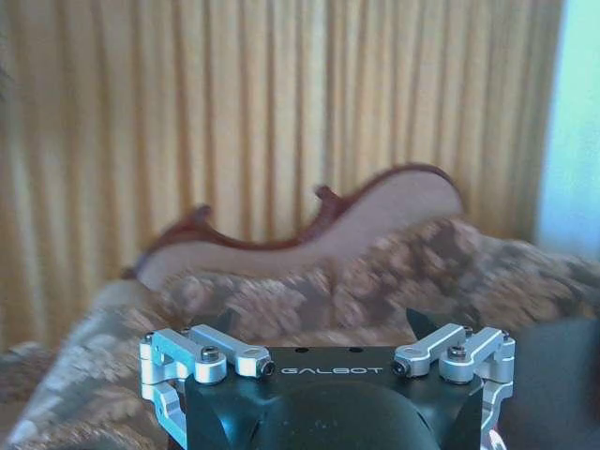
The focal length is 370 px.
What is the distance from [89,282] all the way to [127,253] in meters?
0.250

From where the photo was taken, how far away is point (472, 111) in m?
2.518

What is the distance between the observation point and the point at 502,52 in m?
2.514

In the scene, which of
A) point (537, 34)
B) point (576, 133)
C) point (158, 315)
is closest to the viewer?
point (158, 315)

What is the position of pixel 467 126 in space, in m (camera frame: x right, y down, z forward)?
(1.146, -0.717, 2.539)

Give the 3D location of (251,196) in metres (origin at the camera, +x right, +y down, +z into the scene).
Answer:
(-0.292, -0.195, 2.164)

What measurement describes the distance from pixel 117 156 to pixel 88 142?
14.7 cm

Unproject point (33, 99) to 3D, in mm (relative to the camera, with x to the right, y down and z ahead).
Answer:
(-1281, -621, 1747)

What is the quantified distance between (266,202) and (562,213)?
69.18 inches

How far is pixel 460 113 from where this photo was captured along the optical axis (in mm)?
2506

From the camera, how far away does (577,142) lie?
6.805 ft

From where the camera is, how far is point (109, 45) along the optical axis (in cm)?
180.7

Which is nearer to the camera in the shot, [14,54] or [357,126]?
[14,54]

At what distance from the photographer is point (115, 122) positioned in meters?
1.877

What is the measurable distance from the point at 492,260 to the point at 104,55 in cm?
201.1

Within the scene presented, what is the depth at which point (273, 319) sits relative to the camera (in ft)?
4.655

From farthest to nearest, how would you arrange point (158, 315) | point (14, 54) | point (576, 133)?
point (576, 133) → point (14, 54) → point (158, 315)

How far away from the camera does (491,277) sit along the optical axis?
4.456 feet

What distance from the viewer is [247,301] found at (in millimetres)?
1399

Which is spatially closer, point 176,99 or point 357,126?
point 176,99

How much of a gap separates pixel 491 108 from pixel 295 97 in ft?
4.773

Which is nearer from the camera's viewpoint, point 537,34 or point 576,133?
point 576,133

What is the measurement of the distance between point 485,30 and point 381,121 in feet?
3.187
